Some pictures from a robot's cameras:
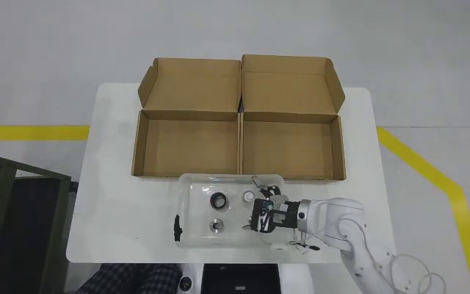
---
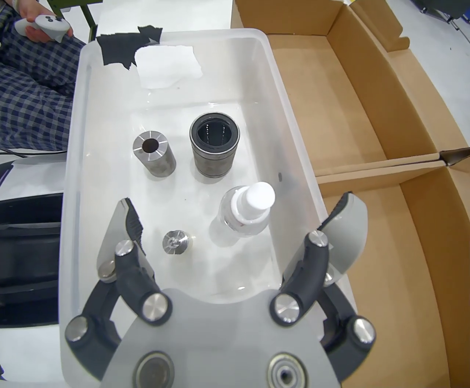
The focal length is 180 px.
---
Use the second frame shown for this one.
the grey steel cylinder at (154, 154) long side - 5.8cm.
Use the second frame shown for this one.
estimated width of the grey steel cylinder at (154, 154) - 3.6cm.
